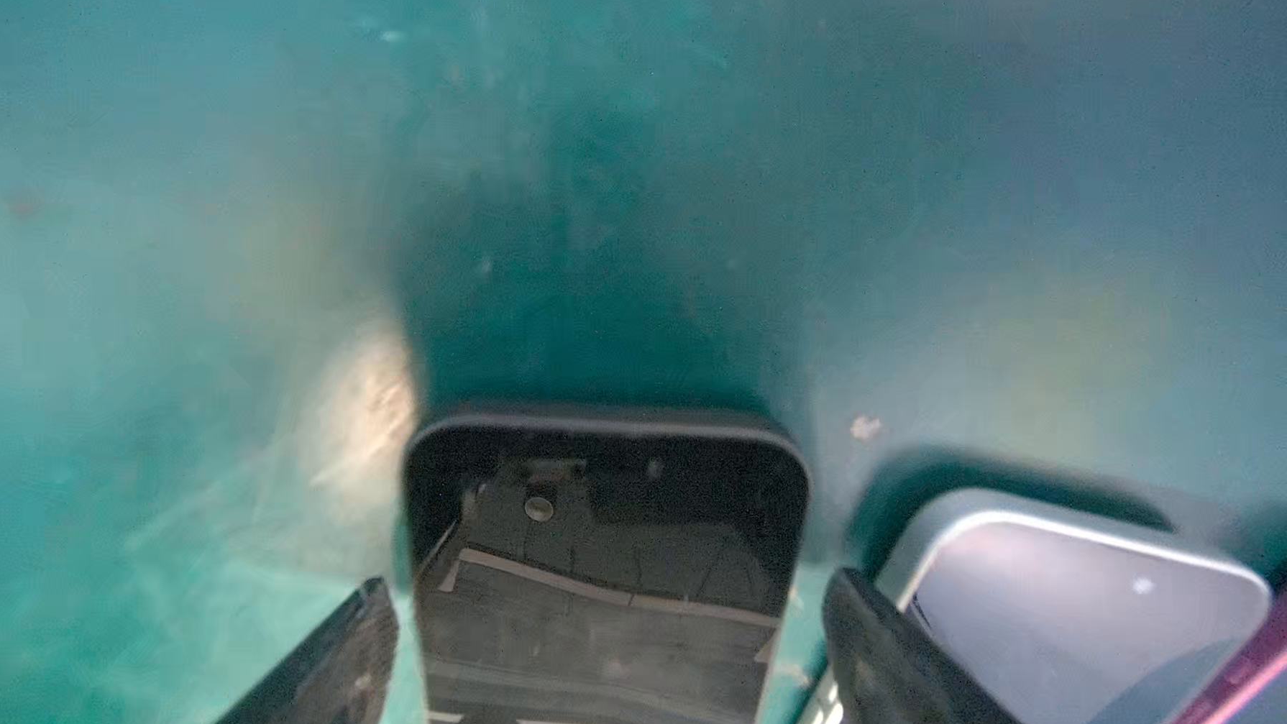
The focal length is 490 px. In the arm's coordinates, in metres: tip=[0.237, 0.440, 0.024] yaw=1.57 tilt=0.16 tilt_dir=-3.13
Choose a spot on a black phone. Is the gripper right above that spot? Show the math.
Black phone: at (601, 638)
Where the gripper would land: (595, 601)
Offset right in the image ≈ 0.001 m
Offset up in the image ≈ -0.008 m
Image right, in the arm's axes = (cos(yaw), sin(yaw)) = (cos(1.57), sin(1.57)) = (0.001, 1.000)
Image up, in the arm's axes = (-sin(yaw), cos(yaw)) = (-1.000, 0.001)
Move = offset right × image right + offset up × image up = 0.001 × (0.001, 1.000) + (-0.008) × (-1.000, 0.001) = (0.008, 0.001) m
Goal = tip + move = (0.237, 0.440) + (0.008, 0.001) = (0.245, 0.441) m
Length of the move = √(0.008² + 0.001²) = 0.008 m
Lined up (within 0.02 m)? 0.008 < 0.02, so yes
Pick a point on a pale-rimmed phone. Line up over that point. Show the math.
Pale-rimmed phone: at (1072, 638)
Where the gripper would land: (595, 601)
Offset right in the image ≈ 0.106 m
Offset up in the image ≈ -0.018 m
Image right, in the arm's axes = (cos(yaw), sin(yaw)) = (cos(1.57), sin(1.57)) = (0.001, 1.000)
Image up, in the arm's axes = (-sin(yaw), cos(yaw)) = (-1.000, 0.001)
Move = offset right × image right + offset up × image up = 0.106 × (0.001, 1.000) + (-0.018) × (-1.000, 0.001) = (0.018, 0.106) m
Goal = tip + move = (0.237, 0.440) + (0.018, 0.106) = (0.255, 0.546) m
Length of the move = √(0.018² + 0.106²) = 0.108 m
Lined up already (within 0.02 m)? 0.108 ≥ 0.02, so no
